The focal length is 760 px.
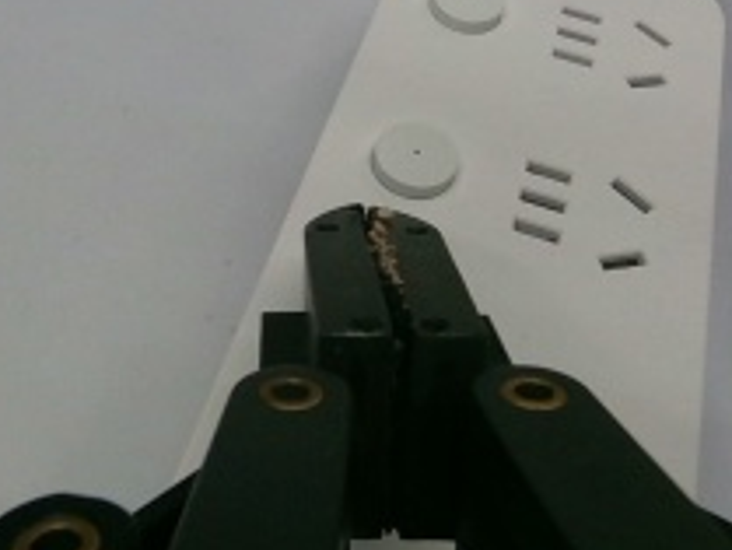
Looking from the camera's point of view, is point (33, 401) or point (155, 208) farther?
point (155, 208)

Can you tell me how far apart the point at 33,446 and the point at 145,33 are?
0.337 ft

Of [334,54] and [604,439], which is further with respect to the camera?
[334,54]

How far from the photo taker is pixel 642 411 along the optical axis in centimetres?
11.3

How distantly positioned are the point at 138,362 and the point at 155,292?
15mm

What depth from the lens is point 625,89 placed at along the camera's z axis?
0.478 ft

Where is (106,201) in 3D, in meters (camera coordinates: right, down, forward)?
(-0.053, -0.015, 0.152)

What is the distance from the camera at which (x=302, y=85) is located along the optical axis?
0.18 m

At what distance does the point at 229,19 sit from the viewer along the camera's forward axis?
0.607 ft

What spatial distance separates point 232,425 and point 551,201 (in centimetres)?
8.0

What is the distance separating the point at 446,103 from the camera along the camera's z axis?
0.14 m

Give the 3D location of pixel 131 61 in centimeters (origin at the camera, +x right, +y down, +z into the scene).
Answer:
(-5.5, -5.0, 17.4)

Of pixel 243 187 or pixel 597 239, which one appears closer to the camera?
pixel 597 239

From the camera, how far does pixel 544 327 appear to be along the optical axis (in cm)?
11.7

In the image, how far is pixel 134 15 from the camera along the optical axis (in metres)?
0.18

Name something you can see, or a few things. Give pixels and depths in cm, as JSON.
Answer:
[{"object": "strip", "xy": [614, 348], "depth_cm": 11.7}]

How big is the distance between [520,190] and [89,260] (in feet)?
0.27

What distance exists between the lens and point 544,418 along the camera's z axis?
0.232 feet
